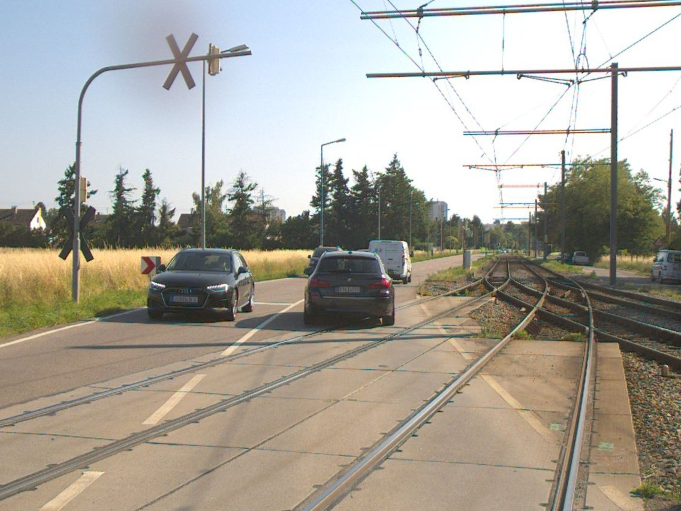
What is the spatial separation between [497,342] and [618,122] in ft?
118

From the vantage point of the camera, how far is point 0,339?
15.0m

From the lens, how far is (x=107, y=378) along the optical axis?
11.3 m

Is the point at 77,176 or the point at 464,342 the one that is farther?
the point at 77,176

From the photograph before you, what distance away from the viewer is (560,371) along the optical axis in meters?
12.3

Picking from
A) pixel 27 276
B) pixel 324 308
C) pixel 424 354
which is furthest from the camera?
pixel 27 276

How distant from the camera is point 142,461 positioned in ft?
22.9

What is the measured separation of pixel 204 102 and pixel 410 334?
69.3 feet

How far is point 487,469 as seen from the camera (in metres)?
6.77

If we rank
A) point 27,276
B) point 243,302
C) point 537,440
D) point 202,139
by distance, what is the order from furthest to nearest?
point 202,139 > point 27,276 > point 243,302 > point 537,440

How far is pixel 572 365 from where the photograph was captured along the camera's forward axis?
12.9 meters

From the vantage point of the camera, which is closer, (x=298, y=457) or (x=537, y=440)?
(x=298, y=457)

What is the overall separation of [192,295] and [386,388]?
1014 cm

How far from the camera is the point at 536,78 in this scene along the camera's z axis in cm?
2425

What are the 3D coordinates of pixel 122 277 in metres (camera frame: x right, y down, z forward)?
(-6.65, 0.65, 29.52)

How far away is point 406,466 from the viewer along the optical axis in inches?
273

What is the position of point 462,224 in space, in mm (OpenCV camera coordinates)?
(8131, -1949, 64621)

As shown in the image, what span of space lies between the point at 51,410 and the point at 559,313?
19.2 metres

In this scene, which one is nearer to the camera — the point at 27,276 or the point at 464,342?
the point at 464,342

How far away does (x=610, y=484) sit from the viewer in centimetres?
649

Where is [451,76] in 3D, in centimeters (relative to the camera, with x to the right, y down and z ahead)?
(280, -431, 2443)

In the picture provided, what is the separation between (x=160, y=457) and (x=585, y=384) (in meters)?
5.99

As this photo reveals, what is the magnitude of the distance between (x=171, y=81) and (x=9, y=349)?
31.4ft
